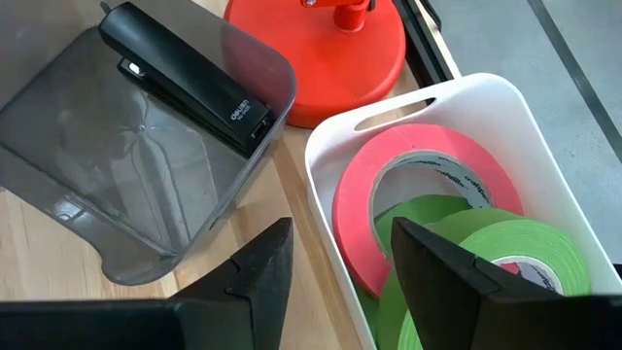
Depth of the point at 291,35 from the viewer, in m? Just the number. 0.239
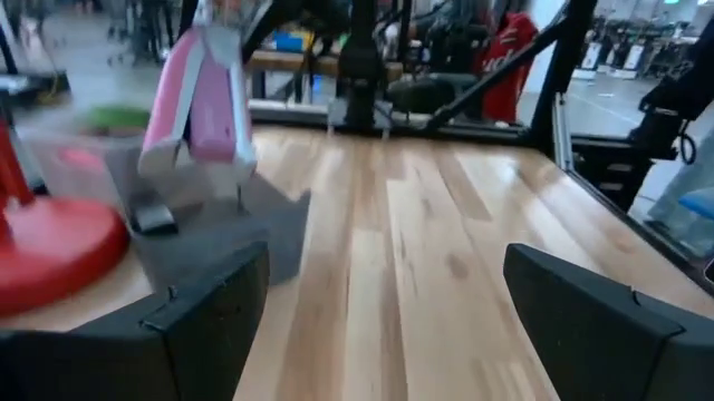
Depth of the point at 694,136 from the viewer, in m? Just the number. 0.675
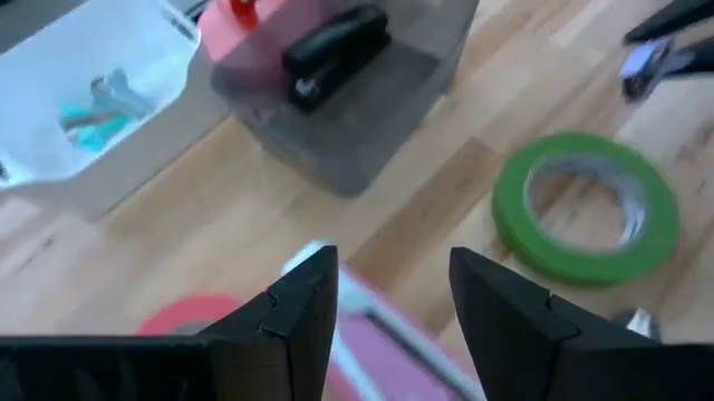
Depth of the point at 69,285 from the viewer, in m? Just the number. 0.303
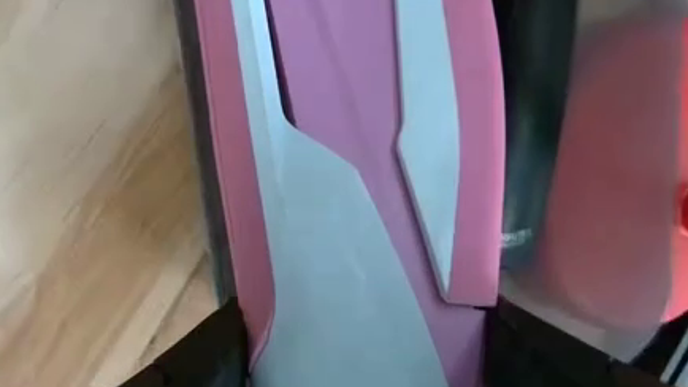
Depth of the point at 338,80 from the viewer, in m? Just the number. 0.089
